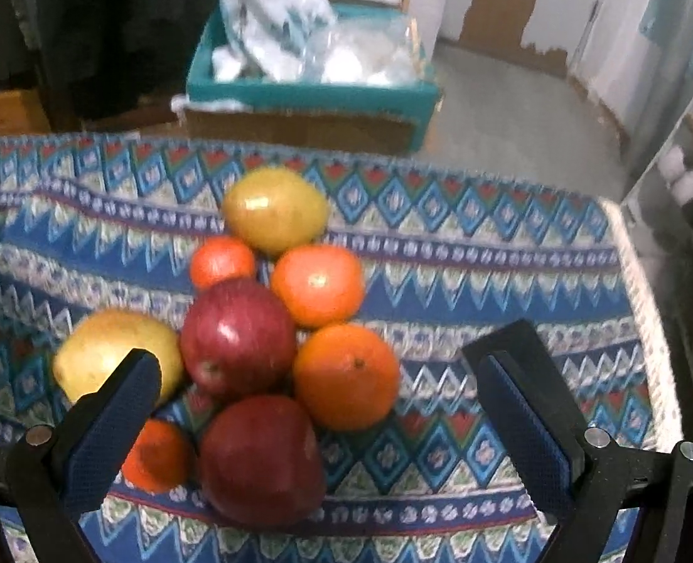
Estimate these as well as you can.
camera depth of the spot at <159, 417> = 22.6 cm.
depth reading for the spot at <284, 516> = 16.6 cm.
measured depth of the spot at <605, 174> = 109.1 cm.
